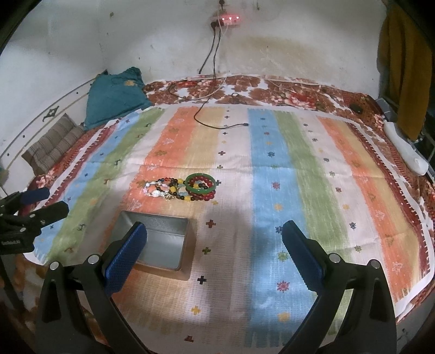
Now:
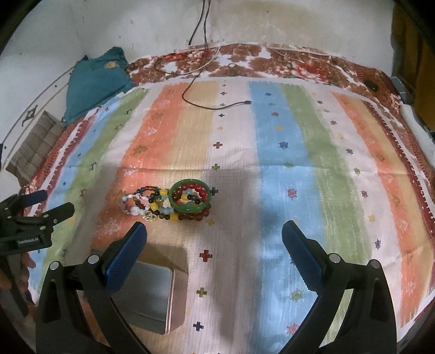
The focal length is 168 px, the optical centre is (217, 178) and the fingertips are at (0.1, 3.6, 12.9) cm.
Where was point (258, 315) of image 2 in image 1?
[252, 271]
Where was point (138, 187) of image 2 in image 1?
[159, 178]
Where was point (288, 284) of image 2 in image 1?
[275, 246]
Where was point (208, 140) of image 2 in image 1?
[215, 149]
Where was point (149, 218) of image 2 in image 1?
[168, 198]
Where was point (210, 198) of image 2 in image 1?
[215, 187]
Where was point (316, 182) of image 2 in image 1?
[296, 179]
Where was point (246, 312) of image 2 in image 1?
[242, 268]
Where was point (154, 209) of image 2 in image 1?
[173, 191]
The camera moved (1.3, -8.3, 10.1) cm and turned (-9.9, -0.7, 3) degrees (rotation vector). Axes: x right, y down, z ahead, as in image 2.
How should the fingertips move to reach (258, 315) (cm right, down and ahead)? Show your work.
Same point in image 1: (252, 271)
Lens distortion: too large to triangulate
Depth: about 17.1 cm
Right of the camera: about 5.8 cm
Down from the camera: about 19.2 cm
Offset = (right, down, depth) - fingertips = (5.8, 19.2, 17.1) - (0.1, 3.6, 12.9) = (5.7, 15.6, 4.2) cm
Between the fingers? no
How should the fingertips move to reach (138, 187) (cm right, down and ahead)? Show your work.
Same point in image 1: (159, 178)
Lens distortion: small
Without the rotation = (159, 178) rotated by (9.9, 0.7, -3) degrees = (160, 152)
Parallax in y = 152 - 187 = -35 px
Pixels from centre = 152 - 178 = -26 px
Depth = (focal length * move down - pixels from centre * move ahead) / parallax = (168 * (-8.3) - (-26) * 10.1) / (-35) = (-1394.4 - (-262.6)) / (-35) = -1131.8 / (-35) = 32.3 cm
Right of the camera: about -16.4 cm
Down from the camera: about 1.9 cm
Offset = (right, down, depth) - fingertips = (-16.4, 1.9, 32.3) - (0.1, 3.6, 12.9) = (-16.5, -1.7, 19.4) cm
Between the fingers? no
